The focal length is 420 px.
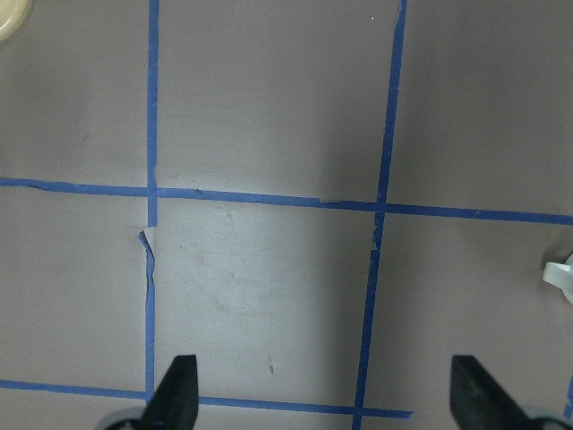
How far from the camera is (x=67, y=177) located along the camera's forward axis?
0.437 metres

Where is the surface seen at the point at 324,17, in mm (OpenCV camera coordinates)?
(35, -195, 406)

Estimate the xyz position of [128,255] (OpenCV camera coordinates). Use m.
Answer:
(-0.174, 0.042, 0.450)

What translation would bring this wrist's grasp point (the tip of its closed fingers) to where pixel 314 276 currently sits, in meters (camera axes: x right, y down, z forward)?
(0.016, 0.007, 0.291)

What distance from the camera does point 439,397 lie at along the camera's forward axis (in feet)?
1.551

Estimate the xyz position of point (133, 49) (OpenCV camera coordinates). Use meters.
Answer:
(-0.155, -0.167, 0.414)

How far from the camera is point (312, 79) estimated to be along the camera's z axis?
1.365 ft

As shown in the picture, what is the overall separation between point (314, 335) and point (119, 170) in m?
0.275

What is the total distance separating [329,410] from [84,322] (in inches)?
11.60

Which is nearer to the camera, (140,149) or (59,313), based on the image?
(140,149)

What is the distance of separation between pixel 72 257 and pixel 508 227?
1.535ft

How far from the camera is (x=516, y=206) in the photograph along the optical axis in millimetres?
434

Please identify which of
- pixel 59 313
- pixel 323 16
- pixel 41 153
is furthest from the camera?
pixel 59 313

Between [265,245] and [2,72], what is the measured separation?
0.321 m

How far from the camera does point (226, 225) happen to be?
0.443 meters

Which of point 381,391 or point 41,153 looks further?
point 381,391

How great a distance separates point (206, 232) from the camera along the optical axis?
444 millimetres

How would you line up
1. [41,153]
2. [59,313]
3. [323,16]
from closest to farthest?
[323,16] < [41,153] < [59,313]

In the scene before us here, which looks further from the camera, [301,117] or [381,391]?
[381,391]

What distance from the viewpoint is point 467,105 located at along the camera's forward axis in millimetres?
418

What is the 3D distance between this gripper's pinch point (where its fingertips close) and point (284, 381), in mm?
339

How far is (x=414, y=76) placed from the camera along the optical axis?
1.358 feet

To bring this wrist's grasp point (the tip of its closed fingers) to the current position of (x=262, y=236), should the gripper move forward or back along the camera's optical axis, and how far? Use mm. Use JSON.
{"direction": "forward", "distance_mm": 284}

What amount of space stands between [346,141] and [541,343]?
0.312 metres

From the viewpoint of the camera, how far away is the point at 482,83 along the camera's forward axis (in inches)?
16.29

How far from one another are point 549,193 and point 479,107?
0.386ft

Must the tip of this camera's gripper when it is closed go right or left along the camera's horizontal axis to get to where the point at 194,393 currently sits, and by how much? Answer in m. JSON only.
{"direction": "left", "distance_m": 0.044}
